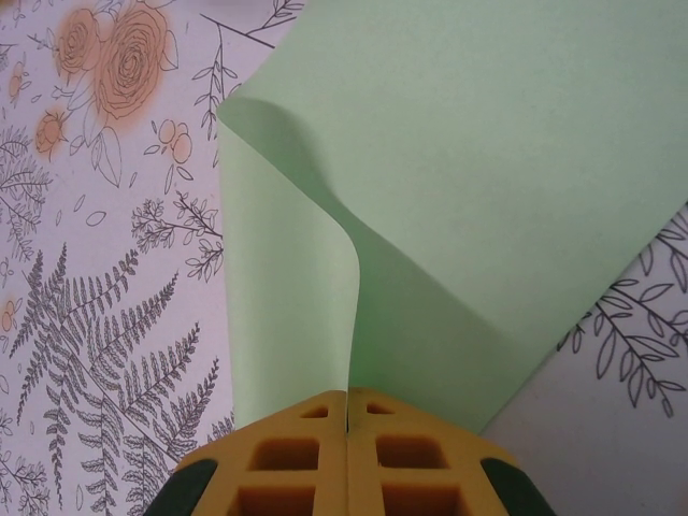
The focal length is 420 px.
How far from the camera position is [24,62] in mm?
194

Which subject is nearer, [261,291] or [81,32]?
[261,291]

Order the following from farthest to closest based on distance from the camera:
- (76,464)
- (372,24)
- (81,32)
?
(81,32)
(76,464)
(372,24)

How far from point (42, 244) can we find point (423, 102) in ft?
0.544

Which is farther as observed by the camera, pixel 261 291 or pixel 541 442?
pixel 261 291

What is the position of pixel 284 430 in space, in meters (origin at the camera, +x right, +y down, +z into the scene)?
(-0.011, 0.030, 0.073)

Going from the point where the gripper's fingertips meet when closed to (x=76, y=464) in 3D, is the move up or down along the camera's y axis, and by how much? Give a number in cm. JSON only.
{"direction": "down", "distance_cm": 4.0}

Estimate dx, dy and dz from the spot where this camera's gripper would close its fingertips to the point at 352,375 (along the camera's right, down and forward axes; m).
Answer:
(0.001, -0.007, 0.002)

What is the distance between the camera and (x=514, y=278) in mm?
80

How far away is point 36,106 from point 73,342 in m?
0.108

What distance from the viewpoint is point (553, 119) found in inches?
3.16

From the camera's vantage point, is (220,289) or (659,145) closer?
(659,145)

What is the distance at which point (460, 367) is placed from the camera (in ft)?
0.275

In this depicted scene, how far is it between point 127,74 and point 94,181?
4.1 cm

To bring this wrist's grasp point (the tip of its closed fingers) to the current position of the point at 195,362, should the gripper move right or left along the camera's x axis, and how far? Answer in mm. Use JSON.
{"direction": "left", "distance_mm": 45}

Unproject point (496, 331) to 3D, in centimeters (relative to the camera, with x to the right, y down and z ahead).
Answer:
(2.9, 1.4, 8.1)

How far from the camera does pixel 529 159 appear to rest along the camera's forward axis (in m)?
0.082

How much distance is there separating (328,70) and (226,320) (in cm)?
7.2

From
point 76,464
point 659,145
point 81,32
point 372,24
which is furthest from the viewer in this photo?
point 81,32

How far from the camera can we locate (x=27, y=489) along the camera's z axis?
16.6 centimetres

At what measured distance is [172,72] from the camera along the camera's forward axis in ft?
0.456

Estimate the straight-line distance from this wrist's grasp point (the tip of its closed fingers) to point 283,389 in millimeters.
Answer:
19

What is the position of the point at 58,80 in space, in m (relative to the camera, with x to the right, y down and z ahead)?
(-0.121, -0.075, 0.177)

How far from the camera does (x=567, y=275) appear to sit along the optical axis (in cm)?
7.7

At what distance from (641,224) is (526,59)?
0.126 ft

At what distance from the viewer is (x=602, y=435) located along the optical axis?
2.86 inches

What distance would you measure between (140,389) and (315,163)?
3.68 inches
